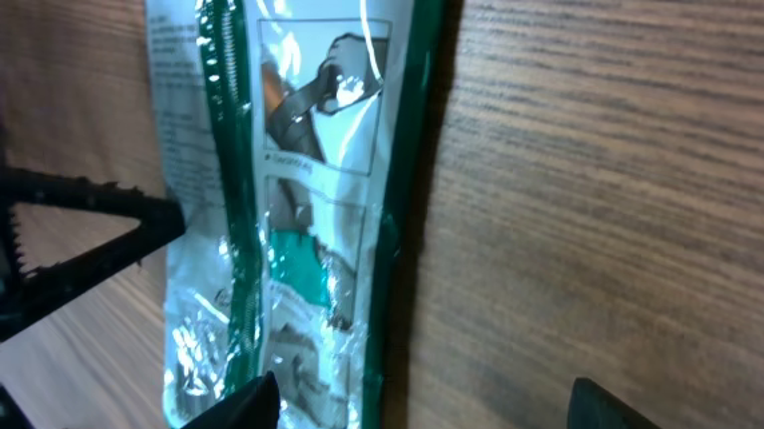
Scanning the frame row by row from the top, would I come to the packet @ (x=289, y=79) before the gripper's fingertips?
yes

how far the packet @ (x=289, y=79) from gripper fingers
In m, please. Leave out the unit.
0.097

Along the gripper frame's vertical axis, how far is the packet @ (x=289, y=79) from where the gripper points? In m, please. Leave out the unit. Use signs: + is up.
0.061

